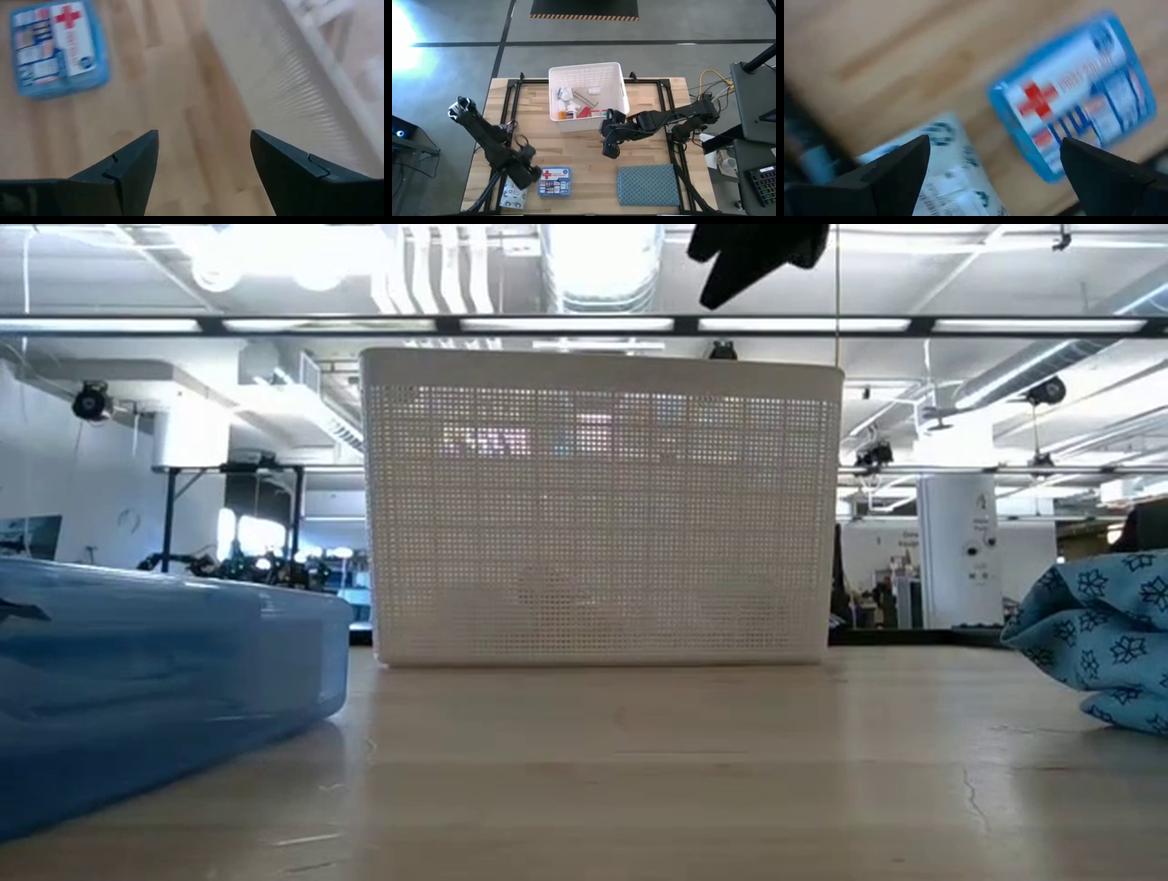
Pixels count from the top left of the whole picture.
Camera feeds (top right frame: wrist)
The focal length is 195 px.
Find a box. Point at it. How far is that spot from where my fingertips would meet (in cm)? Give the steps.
Where the fingertips would meet: at (995, 143), depth ≈ 11.0 cm
Box: at (1072, 102), depth ≈ 20.9 cm
Forward = object depth - fingertip depth = 20.9 - 11.0 = 9.9 cm
Right of the fingertips ≈ 9.2 cm
Down from the fingertips ≈ -2.7 cm
Total distance = √(forward² + right² + down²) = √(9.9² + 9.2² + (-2.7)²) = 13.8 cm
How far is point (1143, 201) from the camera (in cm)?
5.9
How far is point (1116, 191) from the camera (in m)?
0.07
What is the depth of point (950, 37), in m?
0.23
